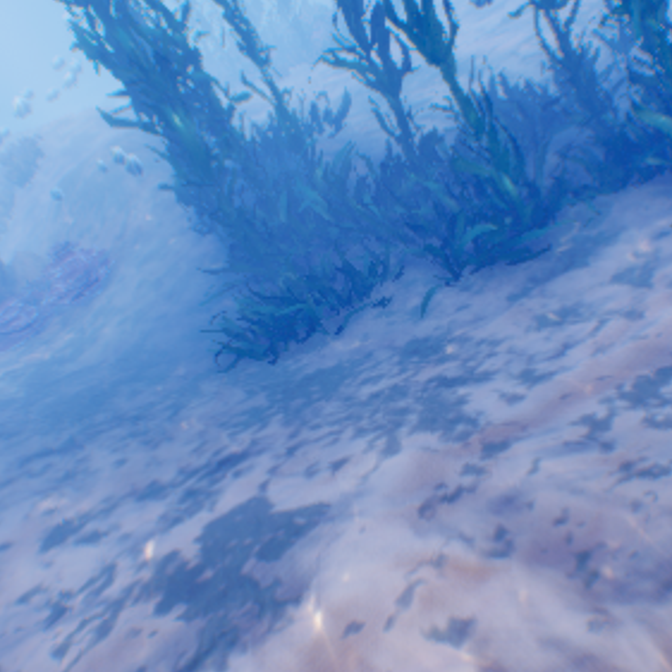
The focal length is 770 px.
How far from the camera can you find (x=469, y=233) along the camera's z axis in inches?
323

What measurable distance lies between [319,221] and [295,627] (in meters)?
7.62

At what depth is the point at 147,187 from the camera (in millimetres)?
15368

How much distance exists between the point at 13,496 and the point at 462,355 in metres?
4.44

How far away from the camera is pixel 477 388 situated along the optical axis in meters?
6.26

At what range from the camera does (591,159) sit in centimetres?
902

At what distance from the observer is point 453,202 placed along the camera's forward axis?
9106 millimetres

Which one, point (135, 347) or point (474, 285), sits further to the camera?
point (135, 347)

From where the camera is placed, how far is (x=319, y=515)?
194 inches

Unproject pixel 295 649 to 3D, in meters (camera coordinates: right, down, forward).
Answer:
(-0.21, 1.68, 4.14)

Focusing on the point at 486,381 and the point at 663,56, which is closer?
the point at 486,381

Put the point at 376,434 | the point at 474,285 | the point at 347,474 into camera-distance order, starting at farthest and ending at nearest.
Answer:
the point at 474,285, the point at 376,434, the point at 347,474

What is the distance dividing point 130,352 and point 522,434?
769cm

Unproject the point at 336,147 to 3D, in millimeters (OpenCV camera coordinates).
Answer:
(40, -3288, 13311)

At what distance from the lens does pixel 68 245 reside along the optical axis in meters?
15.5

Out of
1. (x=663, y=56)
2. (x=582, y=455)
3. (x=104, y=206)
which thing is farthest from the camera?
(x=104, y=206)

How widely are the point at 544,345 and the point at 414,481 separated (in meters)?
2.40

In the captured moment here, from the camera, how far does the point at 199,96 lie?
10402mm

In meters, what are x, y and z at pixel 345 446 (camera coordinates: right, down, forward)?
(0.09, 0.84, 5.88)

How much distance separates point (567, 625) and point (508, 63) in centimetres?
1307

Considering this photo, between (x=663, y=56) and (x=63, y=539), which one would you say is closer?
(x=63, y=539)

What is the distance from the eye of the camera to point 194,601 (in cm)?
482

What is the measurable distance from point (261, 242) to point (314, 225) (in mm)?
958
